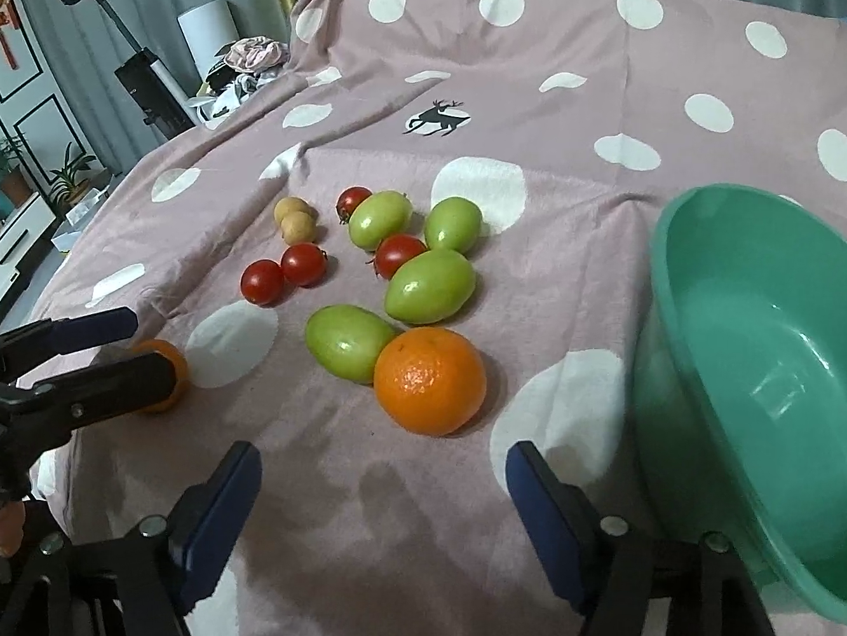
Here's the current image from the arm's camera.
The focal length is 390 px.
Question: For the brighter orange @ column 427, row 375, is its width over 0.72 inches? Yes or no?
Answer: Yes

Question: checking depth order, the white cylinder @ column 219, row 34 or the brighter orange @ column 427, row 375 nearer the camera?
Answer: The brighter orange

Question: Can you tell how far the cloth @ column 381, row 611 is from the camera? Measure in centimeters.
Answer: 11.2 centimeters

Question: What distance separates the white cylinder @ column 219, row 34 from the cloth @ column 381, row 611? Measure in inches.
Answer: 53.9 inches

